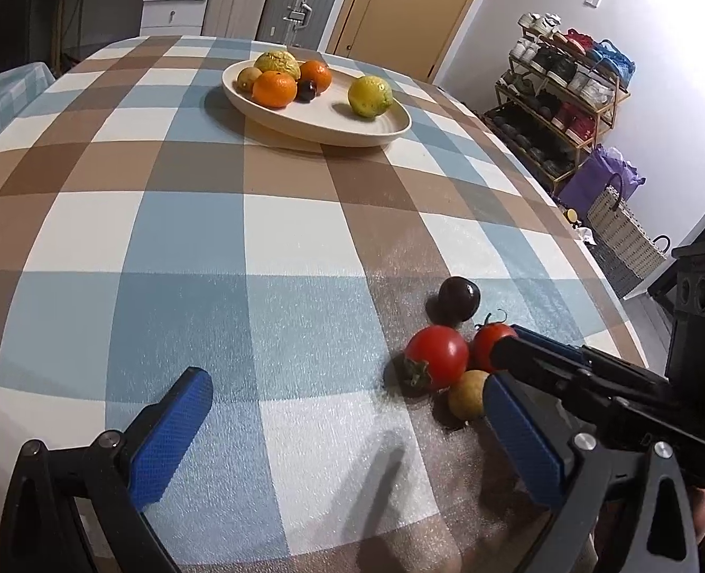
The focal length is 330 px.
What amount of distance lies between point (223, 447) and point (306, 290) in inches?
3.47

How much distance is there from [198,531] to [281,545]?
31 mm

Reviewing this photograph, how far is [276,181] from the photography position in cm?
21.1

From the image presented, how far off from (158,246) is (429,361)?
0.478ft

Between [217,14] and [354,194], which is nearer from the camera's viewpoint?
[354,194]

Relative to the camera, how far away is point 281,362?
138 millimetres

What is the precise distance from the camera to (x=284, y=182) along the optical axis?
21.4cm

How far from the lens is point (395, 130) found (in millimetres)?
311

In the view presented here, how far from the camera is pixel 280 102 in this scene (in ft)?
0.872

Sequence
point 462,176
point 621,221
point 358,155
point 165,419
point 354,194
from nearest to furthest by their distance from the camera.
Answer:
point 165,419 → point 354,194 → point 358,155 → point 462,176 → point 621,221

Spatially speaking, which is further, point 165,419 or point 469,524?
point 469,524

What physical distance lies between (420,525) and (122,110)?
1.210ft

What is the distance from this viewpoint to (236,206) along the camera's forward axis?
0.184m

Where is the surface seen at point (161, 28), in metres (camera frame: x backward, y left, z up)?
(-1.038, 0.972, 1.308)

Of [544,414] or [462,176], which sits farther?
[462,176]

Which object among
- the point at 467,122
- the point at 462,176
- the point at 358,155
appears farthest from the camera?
the point at 467,122

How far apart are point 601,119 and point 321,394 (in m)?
1.827

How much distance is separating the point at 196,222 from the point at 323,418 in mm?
125

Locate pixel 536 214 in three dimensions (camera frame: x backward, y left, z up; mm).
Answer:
(-347, -225, 87)

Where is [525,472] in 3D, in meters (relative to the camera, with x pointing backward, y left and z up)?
(-0.074, -0.051, -0.055)

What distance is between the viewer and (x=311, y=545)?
0.094 meters

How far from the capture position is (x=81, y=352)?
10.2 cm

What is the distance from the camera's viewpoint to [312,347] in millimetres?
148
